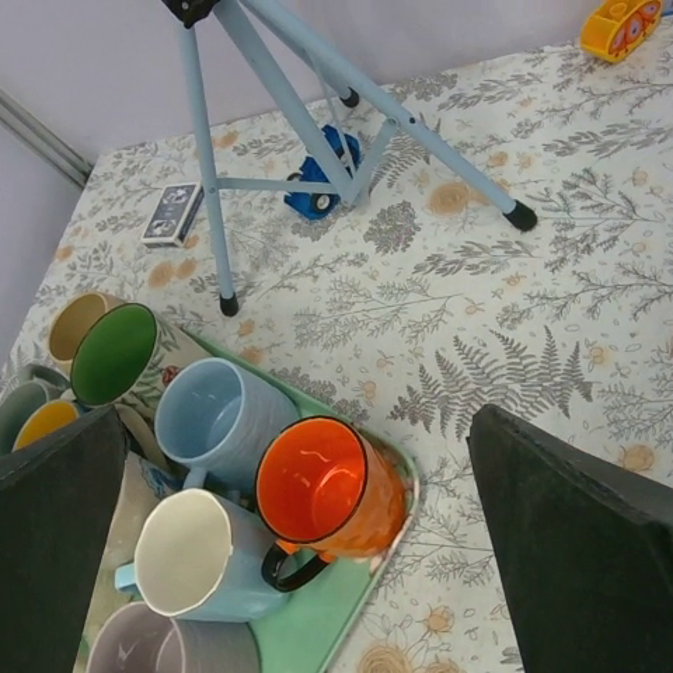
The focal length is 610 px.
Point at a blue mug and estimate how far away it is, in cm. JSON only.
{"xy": [204, 543], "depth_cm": 41.6}
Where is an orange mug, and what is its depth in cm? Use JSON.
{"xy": [328, 483], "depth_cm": 48.6}
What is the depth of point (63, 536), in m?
0.111
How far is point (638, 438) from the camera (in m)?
0.407
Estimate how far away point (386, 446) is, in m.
0.483
